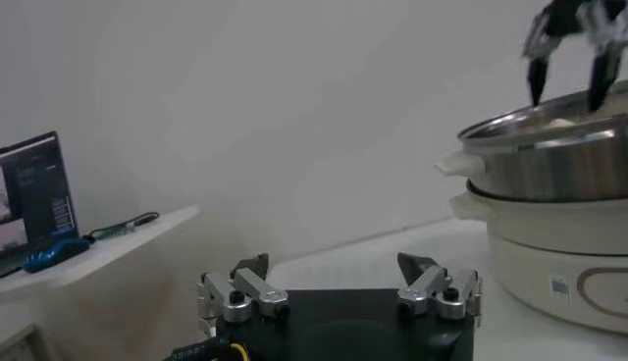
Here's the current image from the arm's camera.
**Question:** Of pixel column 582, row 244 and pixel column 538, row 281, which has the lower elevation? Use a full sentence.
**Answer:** The one that's lower is pixel column 538, row 281.

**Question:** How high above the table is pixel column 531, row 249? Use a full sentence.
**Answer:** Measured up from the table, pixel column 531, row 249 is at 3.5 inches.

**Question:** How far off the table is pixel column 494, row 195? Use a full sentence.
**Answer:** Measured up from the table, pixel column 494, row 195 is at 5.9 inches.

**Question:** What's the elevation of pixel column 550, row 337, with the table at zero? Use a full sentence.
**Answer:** Relative to the table, the height of pixel column 550, row 337 is 0.0 inches.

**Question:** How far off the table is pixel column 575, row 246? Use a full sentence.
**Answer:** Relative to the table, the height of pixel column 575, row 246 is 3.9 inches.

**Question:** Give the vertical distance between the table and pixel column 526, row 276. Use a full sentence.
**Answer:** Measured up from the table, pixel column 526, row 276 is at 2.1 inches.

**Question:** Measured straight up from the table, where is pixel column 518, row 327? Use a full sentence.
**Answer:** Relative to the table, the height of pixel column 518, row 327 is 0.0 inches.

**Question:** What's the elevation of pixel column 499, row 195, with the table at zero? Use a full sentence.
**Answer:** Measured up from the table, pixel column 499, row 195 is at 5.9 inches.

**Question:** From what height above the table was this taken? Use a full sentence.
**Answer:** The camera is 11.0 inches above the table.

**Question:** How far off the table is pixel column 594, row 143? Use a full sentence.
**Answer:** Relative to the table, the height of pixel column 594, row 143 is 7.8 inches.

